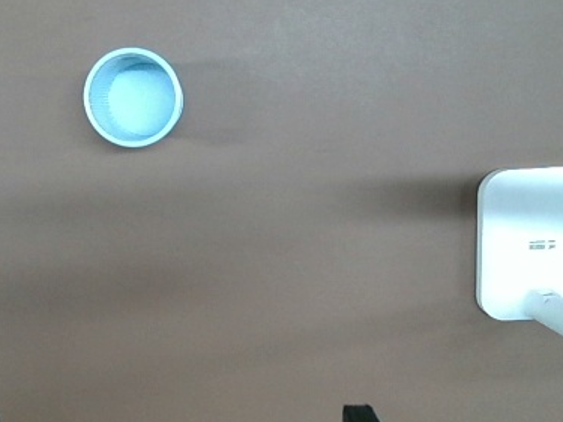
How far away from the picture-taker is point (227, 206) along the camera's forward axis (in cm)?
64.1

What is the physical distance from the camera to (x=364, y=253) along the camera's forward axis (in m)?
0.66

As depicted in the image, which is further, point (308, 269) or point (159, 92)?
point (308, 269)

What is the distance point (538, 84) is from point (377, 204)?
20.8 centimetres

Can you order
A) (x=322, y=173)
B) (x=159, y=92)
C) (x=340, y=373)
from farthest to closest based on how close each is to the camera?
1. (x=340, y=373)
2. (x=322, y=173)
3. (x=159, y=92)

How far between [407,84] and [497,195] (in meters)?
0.15

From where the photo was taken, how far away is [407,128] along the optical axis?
0.64 m

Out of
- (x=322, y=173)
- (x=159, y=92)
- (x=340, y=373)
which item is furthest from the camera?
(x=340, y=373)

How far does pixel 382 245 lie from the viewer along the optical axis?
0.67 m

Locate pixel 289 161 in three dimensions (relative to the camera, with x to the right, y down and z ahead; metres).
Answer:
(0.007, -0.054, 0.638)

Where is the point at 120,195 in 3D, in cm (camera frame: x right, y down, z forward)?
(-17.8, -1.7, 62.9)

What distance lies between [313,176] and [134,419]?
35.8 cm

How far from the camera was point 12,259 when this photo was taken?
2.075 feet

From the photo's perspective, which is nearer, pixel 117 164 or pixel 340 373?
pixel 117 164

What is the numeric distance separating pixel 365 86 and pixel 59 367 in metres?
0.47

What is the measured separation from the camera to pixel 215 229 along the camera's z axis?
64.5 cm

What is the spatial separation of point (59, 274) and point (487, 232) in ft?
1.56

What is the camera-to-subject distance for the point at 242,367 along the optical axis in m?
0.68

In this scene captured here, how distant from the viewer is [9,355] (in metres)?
0.65

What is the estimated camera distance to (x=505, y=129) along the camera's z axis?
651 millimetres

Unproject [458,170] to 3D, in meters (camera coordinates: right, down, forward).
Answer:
(0.190, -0.044, 0.655)

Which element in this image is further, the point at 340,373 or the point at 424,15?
the point at 340,373

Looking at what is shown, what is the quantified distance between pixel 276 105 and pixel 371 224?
0.17 meters
